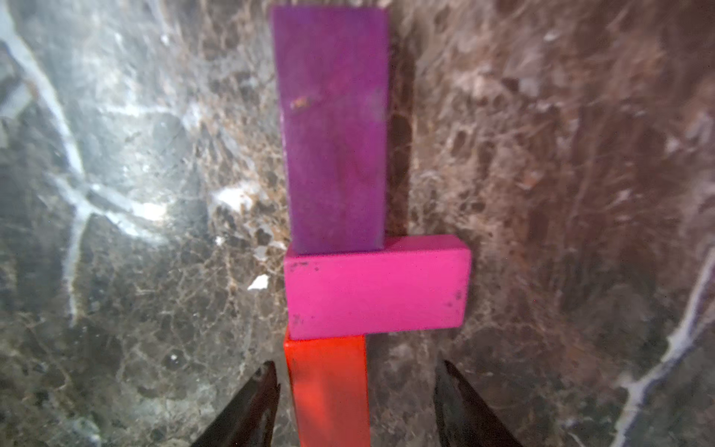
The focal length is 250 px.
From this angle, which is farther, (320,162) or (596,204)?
(596,204)

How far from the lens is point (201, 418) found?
4.42 inches

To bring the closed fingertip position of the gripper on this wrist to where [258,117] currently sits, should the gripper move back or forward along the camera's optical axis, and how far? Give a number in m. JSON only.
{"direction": "back", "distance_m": 0.017}

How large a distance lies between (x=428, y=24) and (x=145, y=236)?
111 mm

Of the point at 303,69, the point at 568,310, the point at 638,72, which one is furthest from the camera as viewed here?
the point at 568,310

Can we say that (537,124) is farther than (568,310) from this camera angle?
No

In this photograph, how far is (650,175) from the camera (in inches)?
3.74

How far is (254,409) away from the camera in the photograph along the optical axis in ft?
0.233

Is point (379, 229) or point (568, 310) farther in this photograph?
point (568, 310)

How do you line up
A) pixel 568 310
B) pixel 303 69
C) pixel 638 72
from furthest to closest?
pixel 568 310, pixel 638 72, pixel 303 69

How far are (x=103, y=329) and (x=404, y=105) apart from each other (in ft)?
0.439

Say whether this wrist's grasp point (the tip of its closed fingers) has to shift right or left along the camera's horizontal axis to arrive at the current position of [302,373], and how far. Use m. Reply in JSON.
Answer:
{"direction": "left", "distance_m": 0.020}

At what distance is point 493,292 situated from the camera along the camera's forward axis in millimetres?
105

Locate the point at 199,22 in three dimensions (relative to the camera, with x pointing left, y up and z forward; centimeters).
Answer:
(4.3, 5.4, 7.0)

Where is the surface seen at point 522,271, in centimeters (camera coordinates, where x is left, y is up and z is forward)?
(-6.9, -1.6, 10.3)

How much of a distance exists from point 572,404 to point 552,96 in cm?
14.2

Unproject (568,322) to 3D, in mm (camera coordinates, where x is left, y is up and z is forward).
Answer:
(-97, -39, 113)

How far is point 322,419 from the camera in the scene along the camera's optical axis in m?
0.099

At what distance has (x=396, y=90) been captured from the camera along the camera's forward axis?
79mm

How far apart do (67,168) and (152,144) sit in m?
0.028

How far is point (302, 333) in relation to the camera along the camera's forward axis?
85mm

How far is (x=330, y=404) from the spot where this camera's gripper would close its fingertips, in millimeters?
16

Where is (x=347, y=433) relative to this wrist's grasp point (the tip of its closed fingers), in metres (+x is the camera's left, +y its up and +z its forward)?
(0.003, -0.027, 0.007)

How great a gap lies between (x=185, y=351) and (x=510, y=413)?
156mm

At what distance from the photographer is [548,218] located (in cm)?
9.7

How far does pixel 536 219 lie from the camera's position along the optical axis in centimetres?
9.7

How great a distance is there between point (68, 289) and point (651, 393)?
0.885 ft
